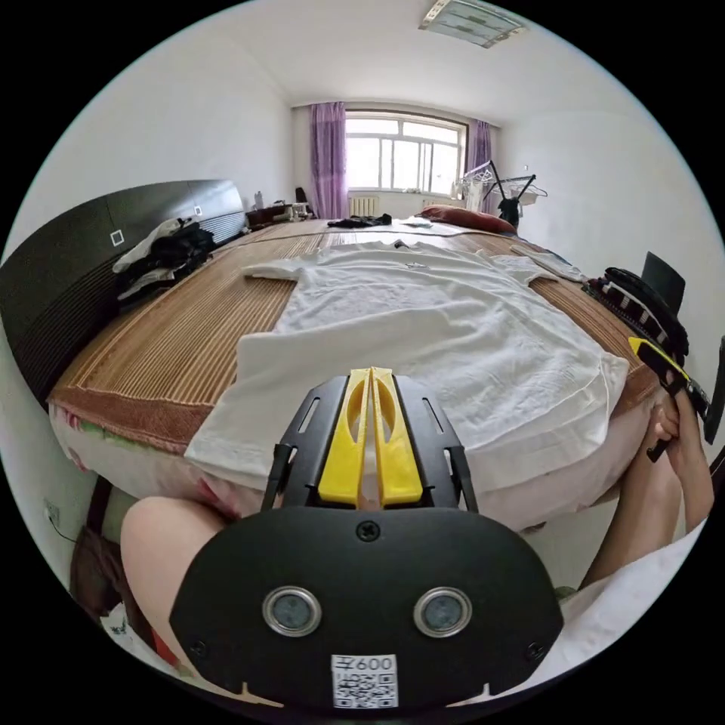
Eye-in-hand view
Prompt: Tell me the distance between the camera and the spot at pixel (402, 384). Use inches. Digits only.
Response: 4.3

Prompt: What depth would a depth sensor at the camera report for the spot at pixel (436, 310), in inches? Digits only.
Response: 15.5

Prompt: Assess if the spot at pixel (404, 463) is at a larger distance from the camera than the spot at pixel (274, 359).
Response: No

Prompt: So how far away from us is the spot at pixel (293, 343) in this picture, in inches? Digits only.
Response: 11.9

Prompt: So how much further back is the spot at pixel (470, 298) than the spot at pixel (481, 394), then, in inches? Digits only.
Response: 7.8

